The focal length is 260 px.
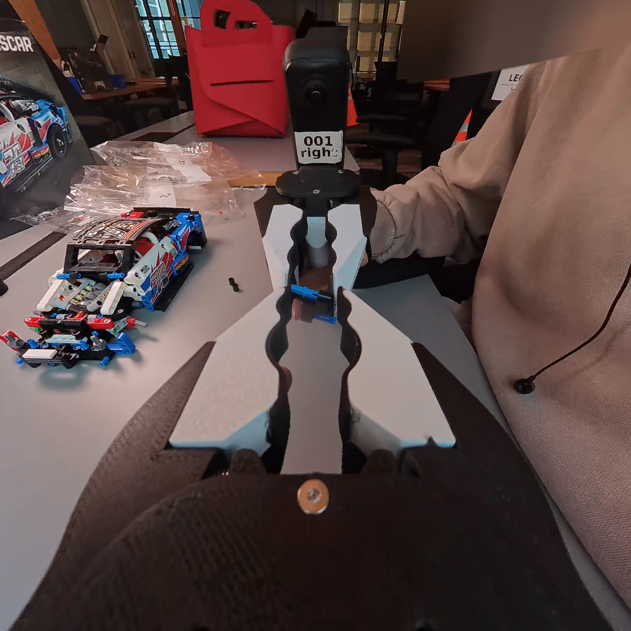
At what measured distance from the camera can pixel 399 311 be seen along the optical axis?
0.316 m

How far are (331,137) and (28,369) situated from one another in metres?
0.352

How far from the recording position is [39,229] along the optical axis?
0.469m

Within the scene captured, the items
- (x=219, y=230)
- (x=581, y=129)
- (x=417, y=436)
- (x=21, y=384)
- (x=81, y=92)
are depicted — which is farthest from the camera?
(x=81, y=92)

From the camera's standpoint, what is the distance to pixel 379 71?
355.5cm

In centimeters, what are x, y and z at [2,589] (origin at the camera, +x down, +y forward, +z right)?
(15.2, 14.7, -17.4)

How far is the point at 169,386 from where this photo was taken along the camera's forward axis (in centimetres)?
7.7

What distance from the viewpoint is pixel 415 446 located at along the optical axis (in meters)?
0.063

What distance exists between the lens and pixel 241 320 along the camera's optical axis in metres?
0.106

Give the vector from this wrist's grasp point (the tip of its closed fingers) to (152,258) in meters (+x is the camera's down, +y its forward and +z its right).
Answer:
(-0.053, 0.164, -0.194)

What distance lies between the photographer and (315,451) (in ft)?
0.659

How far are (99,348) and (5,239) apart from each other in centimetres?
40.0

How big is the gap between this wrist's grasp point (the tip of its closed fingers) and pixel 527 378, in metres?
0.186

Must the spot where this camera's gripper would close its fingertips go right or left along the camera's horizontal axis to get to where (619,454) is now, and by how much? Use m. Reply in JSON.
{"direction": "right", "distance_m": 0.177}

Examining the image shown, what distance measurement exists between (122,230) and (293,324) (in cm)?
23.1

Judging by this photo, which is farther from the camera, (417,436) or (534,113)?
(534,113)

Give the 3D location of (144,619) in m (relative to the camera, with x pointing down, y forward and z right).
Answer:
(0.043, 0.037, -0.024)

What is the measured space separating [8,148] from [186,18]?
6.898 meters

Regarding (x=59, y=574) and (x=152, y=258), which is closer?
(x=59, y=574)

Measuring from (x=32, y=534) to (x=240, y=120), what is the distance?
3.302 feet

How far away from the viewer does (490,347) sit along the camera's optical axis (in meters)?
0.256

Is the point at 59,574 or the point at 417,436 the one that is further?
the point at 417,436

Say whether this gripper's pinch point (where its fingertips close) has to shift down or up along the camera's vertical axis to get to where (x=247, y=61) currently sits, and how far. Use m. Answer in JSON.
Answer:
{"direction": "up", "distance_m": 0.709}

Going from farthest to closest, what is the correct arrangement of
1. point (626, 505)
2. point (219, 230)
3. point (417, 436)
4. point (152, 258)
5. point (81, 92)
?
point (81, 92) → point (219, 230) → point (152, 258) → point (626, 505) → point (417, 436)

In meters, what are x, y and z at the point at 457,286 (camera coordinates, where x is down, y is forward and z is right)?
(-0.042, 0.387, 0.207)

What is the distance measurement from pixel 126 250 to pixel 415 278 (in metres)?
0.355

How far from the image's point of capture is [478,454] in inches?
2.41
